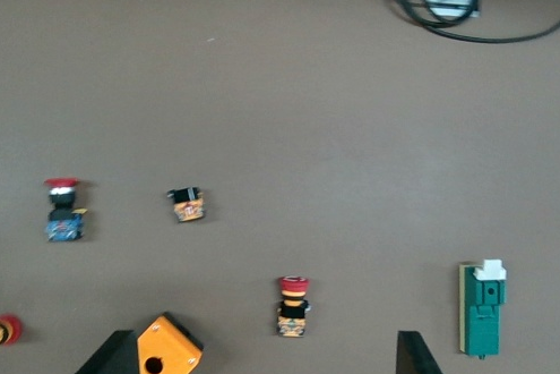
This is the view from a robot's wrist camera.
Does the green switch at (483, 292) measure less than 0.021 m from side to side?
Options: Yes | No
No
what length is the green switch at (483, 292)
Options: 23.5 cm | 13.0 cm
13.0 cm
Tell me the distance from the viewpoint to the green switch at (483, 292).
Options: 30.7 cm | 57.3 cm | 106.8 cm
57.3 cm
